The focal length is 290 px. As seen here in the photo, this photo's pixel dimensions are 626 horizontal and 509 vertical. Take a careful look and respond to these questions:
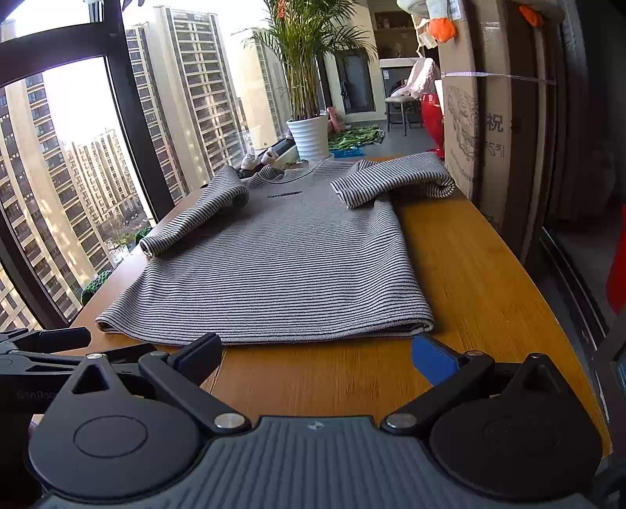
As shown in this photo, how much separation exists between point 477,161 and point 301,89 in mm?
1762

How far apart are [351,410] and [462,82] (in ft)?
2.302

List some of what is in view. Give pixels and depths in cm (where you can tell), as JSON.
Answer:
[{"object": "wooden table", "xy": [470, 274], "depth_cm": 23.6}, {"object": "window wall", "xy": [98, 156]}, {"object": "grey striped sweater", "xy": [281, 266], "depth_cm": 29.1}]

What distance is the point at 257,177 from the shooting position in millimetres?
508

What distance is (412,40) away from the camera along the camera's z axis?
3038 mm

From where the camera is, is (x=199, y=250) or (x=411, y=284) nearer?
(x=411, y=284)

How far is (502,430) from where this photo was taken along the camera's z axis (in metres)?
0.044

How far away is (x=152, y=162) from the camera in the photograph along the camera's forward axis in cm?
101.4

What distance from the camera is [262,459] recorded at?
0.044m

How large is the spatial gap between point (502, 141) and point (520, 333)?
0.550 meters

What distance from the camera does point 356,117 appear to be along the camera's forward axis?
3.635 meters

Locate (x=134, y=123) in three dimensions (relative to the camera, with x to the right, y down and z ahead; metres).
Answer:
(-0.722, -0.567, 0.900)

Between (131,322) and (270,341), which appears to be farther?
(131,322)

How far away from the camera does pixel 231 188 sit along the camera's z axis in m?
0.399

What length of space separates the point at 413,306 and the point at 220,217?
0.333 meters

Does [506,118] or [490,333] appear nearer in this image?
[490,333]

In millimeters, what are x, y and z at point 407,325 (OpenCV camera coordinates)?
(63, 41, 191)

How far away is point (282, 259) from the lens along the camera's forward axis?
11.84 inches
